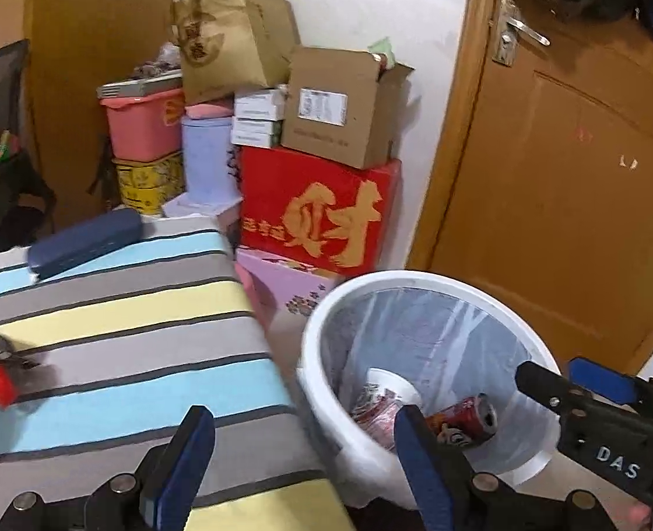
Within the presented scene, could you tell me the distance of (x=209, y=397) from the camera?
0.216m

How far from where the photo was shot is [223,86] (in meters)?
0.778

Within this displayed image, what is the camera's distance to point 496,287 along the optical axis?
92.7cm

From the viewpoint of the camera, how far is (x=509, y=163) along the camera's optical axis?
767 mm

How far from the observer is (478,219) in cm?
86.8

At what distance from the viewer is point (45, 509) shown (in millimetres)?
49

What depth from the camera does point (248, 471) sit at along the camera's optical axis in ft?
0.581

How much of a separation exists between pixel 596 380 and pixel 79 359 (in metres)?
0.370

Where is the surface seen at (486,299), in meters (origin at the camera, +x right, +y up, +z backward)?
(0.167, -0.031, -0.347)

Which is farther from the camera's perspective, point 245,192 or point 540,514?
point 245,192

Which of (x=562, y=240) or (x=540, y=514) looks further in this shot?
(x=562, y=240)

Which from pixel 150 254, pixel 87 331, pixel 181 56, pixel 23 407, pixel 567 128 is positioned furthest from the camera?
pixel 181 56

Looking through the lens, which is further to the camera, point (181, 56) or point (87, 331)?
point (181, 56)

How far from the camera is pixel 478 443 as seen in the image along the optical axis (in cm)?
31.0

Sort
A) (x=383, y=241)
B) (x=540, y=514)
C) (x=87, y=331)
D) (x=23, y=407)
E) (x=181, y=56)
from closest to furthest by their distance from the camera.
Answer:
(x=540, y=514) < (x=23, y=407) < (x=87, y=331) < (x=181, y=56) < (x=383, y=241)

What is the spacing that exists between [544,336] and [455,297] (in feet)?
2.579

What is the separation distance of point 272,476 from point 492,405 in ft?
0.876

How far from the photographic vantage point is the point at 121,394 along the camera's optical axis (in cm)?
20.5

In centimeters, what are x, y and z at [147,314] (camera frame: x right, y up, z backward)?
(-15.1, -3.8, -27.4)

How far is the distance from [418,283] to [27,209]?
36.21 inches

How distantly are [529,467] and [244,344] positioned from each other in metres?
0.231

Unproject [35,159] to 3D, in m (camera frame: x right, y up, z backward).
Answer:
(-0.759, 0.321, -0.692)

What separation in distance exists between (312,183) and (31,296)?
683mm
